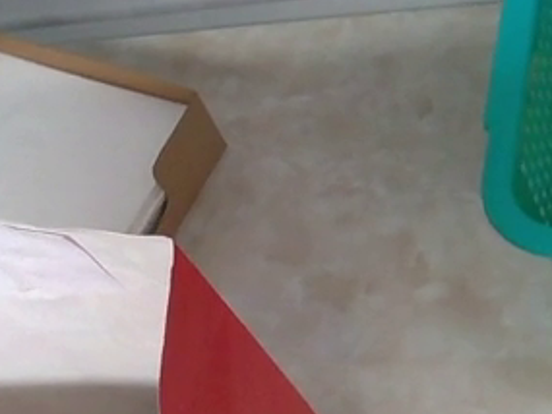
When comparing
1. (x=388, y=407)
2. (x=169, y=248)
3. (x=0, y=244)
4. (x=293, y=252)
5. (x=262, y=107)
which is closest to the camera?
(x=169, y=248)

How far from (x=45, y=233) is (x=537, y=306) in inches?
11.77

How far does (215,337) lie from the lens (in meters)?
0.202

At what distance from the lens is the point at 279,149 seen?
517 millimetres

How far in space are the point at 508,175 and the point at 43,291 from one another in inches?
8.20

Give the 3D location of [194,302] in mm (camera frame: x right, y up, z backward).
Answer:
(-20, -24, -191)

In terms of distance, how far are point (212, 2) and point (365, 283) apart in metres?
0.279

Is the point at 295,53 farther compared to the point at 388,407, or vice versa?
the point at 295,53

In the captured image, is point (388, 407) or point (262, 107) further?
point (262, 107)

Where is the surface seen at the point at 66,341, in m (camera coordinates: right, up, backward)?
(-0.076, -0.049, -0.273)

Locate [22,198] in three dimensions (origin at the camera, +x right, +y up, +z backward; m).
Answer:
(-0.167, 0.005, -0.507)

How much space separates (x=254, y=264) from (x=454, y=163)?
0.452 feet

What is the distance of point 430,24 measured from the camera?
53.4 centimetres

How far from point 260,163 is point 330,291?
0.358 feet

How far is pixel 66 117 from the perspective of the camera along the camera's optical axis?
533mm

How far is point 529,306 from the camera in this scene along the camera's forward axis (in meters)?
0.414

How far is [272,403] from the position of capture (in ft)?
0.803

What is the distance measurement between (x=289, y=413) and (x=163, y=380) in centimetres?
10.4

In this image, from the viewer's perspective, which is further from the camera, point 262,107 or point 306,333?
point 262,107

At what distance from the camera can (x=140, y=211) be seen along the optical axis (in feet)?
1.557

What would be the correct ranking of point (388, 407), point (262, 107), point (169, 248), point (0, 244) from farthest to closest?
point (262, 107)
point (388, 407)
point (0, 244)
point (169, 248)

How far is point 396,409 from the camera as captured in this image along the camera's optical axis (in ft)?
1.329

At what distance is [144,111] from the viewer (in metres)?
0.513
